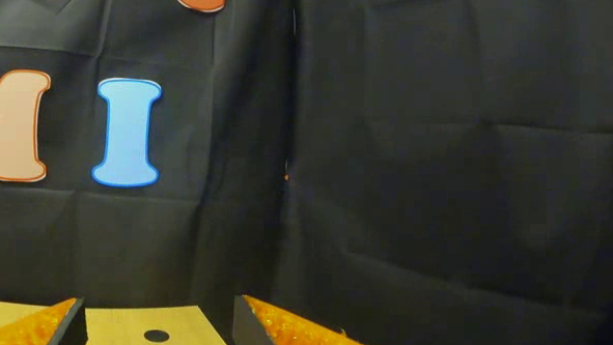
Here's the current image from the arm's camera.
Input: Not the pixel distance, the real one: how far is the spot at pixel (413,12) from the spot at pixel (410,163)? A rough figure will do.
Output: Close to 0.44 m.
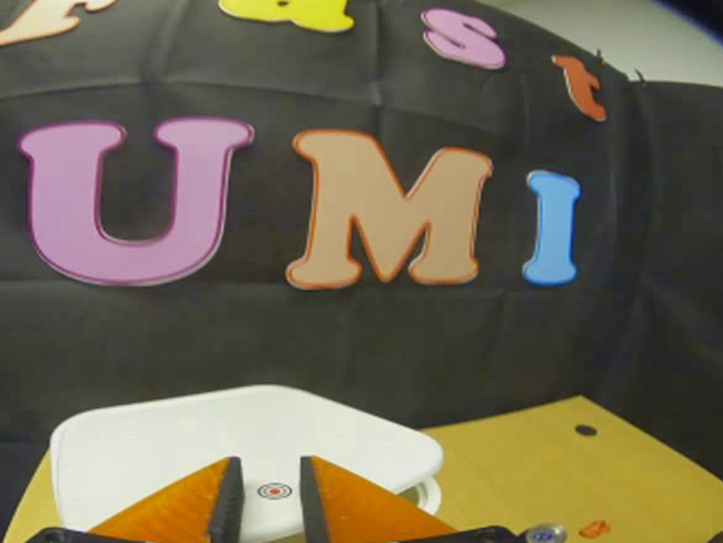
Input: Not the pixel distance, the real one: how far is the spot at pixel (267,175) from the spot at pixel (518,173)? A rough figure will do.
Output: Close to 0.45 m.
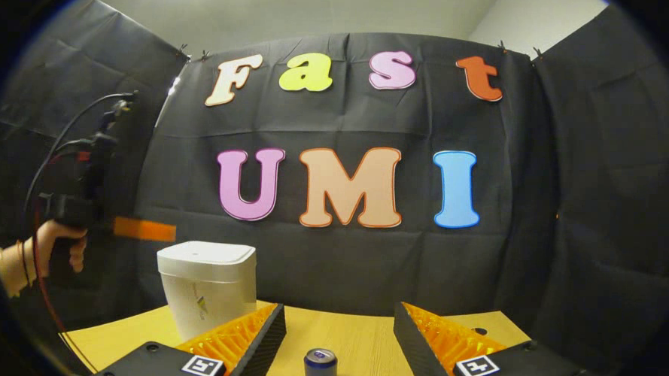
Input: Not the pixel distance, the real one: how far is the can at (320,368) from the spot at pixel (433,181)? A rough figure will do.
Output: Close to 0.76 m.
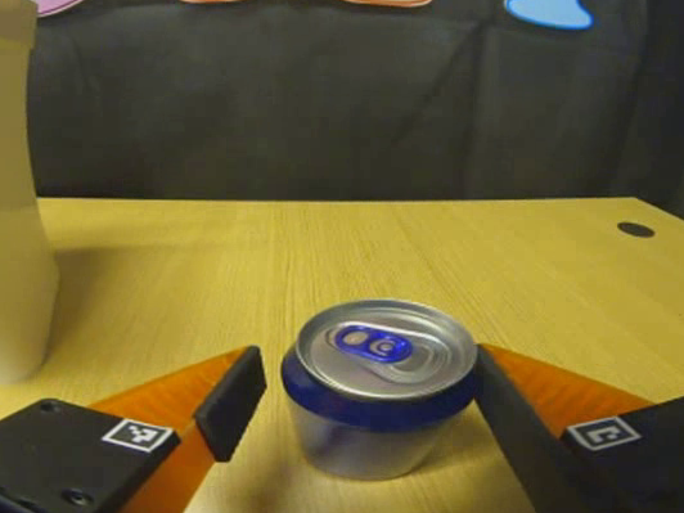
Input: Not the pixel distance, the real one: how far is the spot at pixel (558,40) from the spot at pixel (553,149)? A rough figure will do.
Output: Close to 0.20 m.
